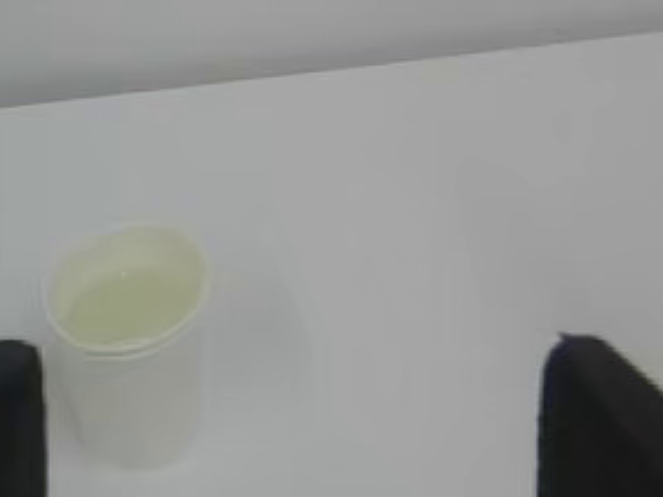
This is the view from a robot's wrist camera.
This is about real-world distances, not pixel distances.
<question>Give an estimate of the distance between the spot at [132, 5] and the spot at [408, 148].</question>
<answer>7.8 inches</answer>
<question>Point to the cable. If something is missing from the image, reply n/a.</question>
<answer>n/a</answer>
